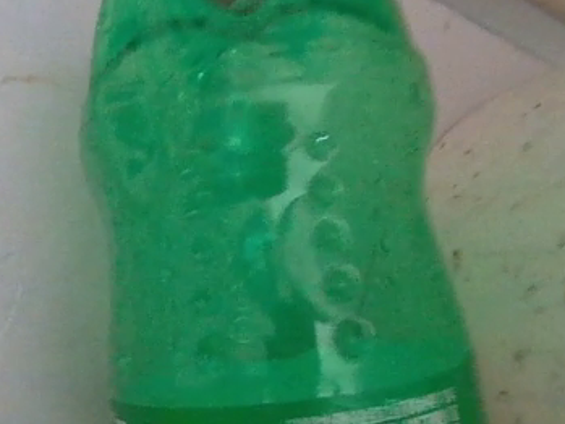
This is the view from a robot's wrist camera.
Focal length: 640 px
From the camera's point of view, is point (220, 316) or point (437, 44) farther away?

Point (437, 44) is deeper.

How far away from the viewer does the green bottle at (263, 275) sit? Give it in cm.

7.8 cm from the camera.

Compared with point (23, 75), is point (251, 379) farther from the camera? Yes or no?

no

camera to point (319, 78) distance pls
Give it in cm.

Estimated at 8.5 cm.

